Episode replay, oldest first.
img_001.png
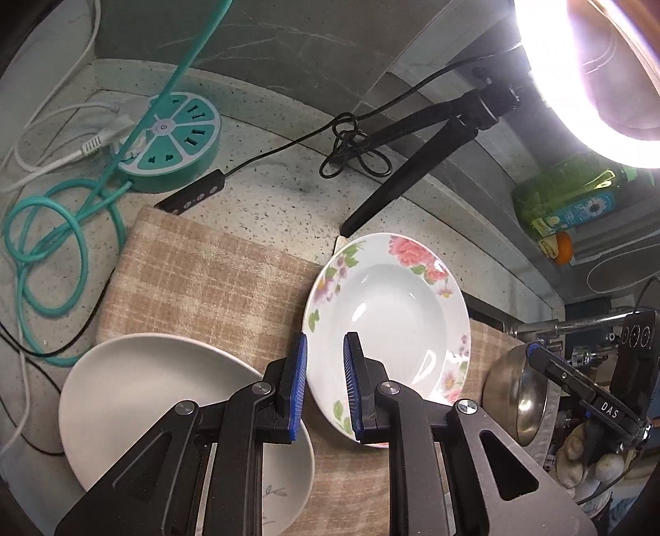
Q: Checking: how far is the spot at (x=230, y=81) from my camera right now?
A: ~19.6 cm.
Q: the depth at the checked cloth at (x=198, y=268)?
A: ~16.4 cm.
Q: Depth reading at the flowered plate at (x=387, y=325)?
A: ~22.3 cm.
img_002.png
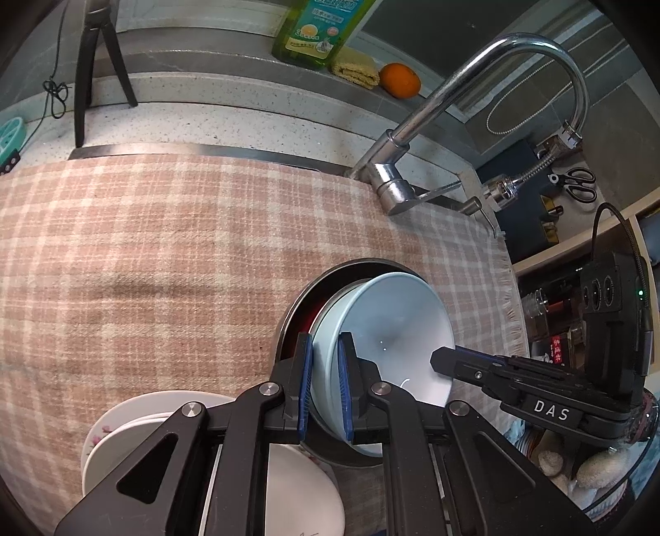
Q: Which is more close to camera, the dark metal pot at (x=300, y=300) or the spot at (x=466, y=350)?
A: The dark metal pot at (x=300, y=300).
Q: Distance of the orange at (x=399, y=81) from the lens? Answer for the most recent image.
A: ~31.9 cm.
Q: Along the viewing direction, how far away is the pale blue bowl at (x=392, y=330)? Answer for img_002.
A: ~17.0 cm.
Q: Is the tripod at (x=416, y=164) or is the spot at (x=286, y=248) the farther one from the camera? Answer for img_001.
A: The spot at (x=286, y=248).
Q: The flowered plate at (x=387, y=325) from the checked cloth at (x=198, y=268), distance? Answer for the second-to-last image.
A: ~16.6 cm.
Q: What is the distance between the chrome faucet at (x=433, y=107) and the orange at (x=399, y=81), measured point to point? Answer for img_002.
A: ~18.9 cm.
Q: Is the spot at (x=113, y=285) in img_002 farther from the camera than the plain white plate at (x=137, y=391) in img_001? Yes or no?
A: Yes.
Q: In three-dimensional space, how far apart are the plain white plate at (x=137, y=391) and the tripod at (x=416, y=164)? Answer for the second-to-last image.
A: ~26.8 cm.
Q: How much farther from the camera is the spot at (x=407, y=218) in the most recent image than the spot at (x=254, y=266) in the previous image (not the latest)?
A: 14.4 cm.
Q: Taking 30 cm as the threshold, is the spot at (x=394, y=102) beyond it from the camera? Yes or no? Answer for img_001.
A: No.
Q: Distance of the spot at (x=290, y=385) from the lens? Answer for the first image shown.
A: ~7.9 cm.
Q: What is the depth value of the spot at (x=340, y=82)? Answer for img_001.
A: ~19.5 cm.
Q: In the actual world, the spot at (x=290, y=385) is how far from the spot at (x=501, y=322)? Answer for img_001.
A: ~44.2 cm.
